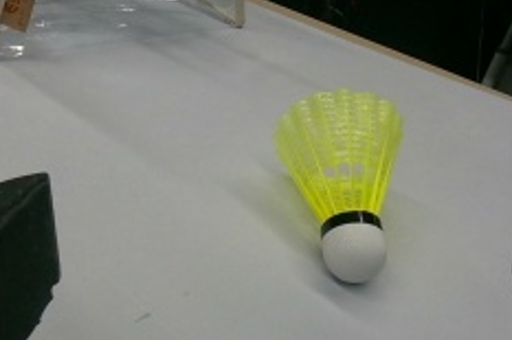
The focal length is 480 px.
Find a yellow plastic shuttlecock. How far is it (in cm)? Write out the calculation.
Location: (337, 132)
Endpoints: (323, 254), (344, 88)
Span in pixels = sqrt((344 - 323)^2 + (254 - 88)^2) = 167 px
True span ≈ 7.8 cm
Depth = focal length * true span / span in pixels = 480 * 7.8 / 167 = 22.4 cm
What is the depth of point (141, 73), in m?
0.344
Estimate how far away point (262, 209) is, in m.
0.237
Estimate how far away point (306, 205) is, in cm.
24.6
